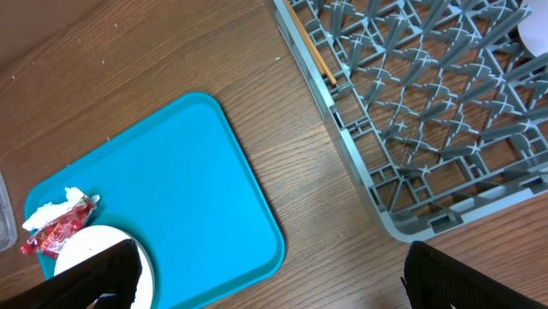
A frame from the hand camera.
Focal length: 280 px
- Which way should the camera pan to bring the teal tray at (168,174) to the centre of the view, left or right?
- Left.
- To centre the grey dish rack at (438,137) in the next shot, should the wrist yaw right or left?
- Right.
